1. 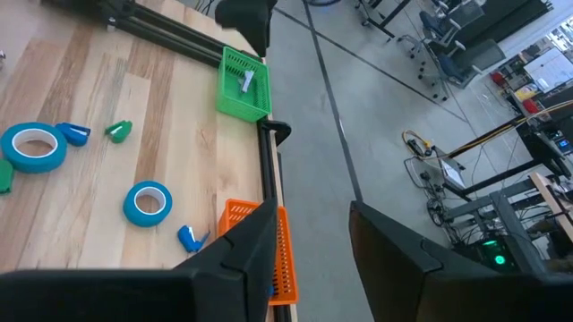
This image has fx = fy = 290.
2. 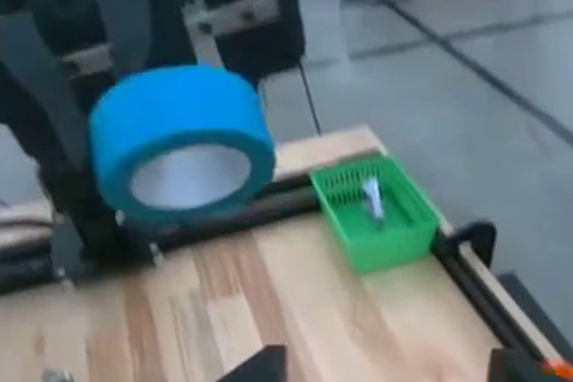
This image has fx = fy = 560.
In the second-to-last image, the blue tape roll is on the left.
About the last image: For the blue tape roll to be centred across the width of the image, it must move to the right.
